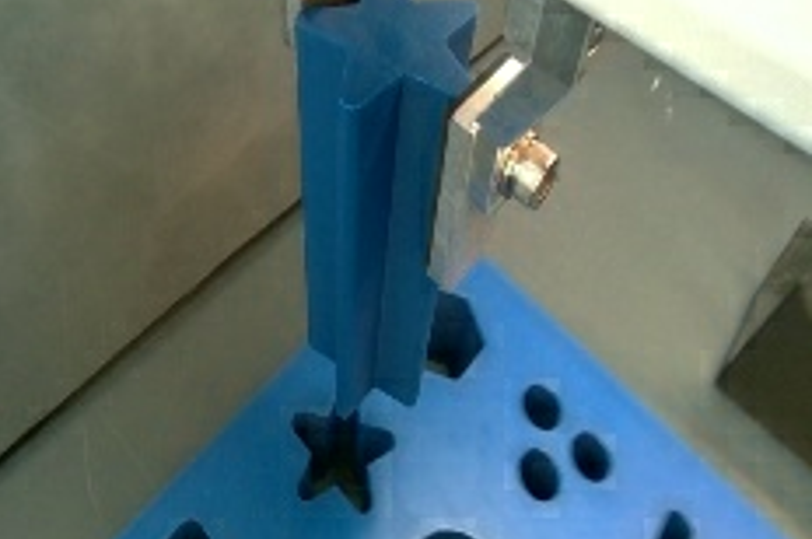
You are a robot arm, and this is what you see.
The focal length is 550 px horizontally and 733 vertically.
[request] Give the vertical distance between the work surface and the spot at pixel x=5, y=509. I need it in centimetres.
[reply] 0.0 cm
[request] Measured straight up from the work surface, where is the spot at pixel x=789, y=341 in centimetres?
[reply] 4.6 cm
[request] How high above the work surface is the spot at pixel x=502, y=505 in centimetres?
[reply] 4.9 cm
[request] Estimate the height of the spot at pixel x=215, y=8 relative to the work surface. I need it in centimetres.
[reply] 8.7 cm
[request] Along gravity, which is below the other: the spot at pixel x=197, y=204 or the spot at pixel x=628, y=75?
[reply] the spot at pixel x=628, y=75
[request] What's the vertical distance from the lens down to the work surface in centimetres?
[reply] 26.7 cm
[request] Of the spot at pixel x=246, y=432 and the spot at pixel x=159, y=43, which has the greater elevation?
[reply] the spot at pixel x=159, y=43
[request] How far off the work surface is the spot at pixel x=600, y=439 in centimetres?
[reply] 4.9 cm
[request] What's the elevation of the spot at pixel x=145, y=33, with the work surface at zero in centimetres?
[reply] 9.1 cm
